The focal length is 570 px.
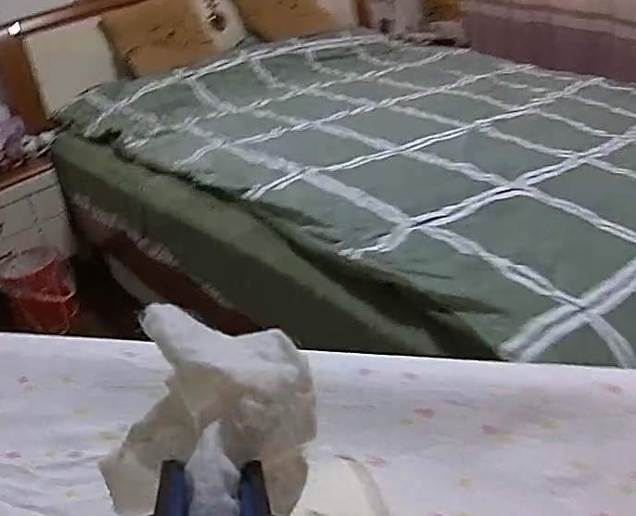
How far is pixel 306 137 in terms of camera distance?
147.5 cm

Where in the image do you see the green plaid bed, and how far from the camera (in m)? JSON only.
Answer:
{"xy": [399, 166], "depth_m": 1.244}

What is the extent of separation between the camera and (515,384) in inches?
13.67

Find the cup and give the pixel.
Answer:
(345,500)

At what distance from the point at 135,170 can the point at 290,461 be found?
1.502 m

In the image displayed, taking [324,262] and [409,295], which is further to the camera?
[324,262]

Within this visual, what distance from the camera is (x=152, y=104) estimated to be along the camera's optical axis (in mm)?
1843

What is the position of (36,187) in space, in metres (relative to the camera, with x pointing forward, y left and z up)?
(1.766, 0.942, 0.265)

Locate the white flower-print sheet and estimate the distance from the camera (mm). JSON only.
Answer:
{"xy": [538, 472], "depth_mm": 305}

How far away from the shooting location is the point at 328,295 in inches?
36.38

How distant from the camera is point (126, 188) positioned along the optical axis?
4.776 ft

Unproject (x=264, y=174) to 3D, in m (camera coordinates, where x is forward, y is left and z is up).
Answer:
(1.246, 0.113, 0.184)

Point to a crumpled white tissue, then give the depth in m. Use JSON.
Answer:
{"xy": [234, 385], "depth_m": 0.115}

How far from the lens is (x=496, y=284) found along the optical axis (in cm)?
79.2

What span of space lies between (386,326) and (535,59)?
2622mm

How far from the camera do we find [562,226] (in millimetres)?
953

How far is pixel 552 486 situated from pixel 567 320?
459 mm

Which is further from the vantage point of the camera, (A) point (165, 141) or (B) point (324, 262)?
(A) point (165, 141)

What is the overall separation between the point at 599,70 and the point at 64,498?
305.6 cm

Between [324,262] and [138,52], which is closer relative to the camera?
[324,262]

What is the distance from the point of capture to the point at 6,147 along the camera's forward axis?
5.819 ft
